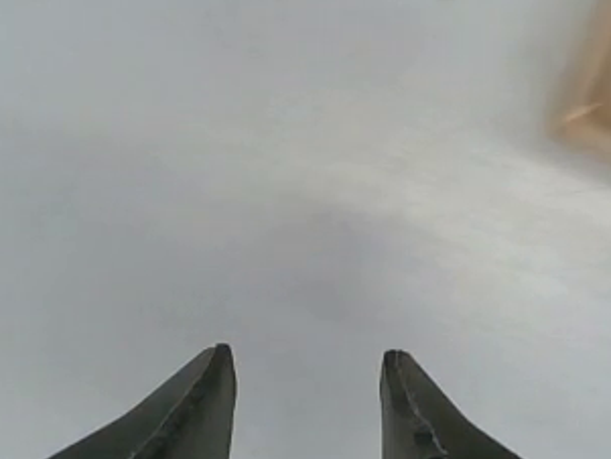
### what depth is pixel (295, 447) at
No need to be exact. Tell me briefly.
The camera depth at pixel (295, 447) is 28cm.

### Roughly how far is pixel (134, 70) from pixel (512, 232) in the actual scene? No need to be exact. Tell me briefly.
The distance separating pixel (134, 70) and pixel (512, 232) is roughly 14cm.

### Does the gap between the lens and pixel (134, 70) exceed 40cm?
no

